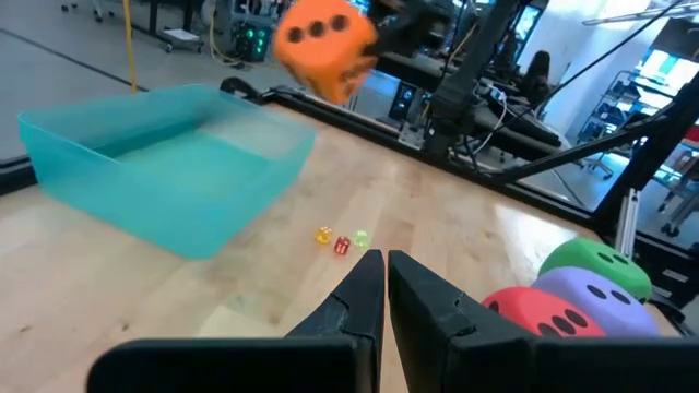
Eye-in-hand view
[INFO] gripper advance to level with the teal tray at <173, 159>: 306 mm.
[INFO] fingertip distance (the purple die at <579, 285>): 271 mm.
[INFO] required lateral move for the teal tray: Left.
[INFO] hand move to the red die at <542, 312>: 123 mm to the right / 103 mm down / 108 mm forward.
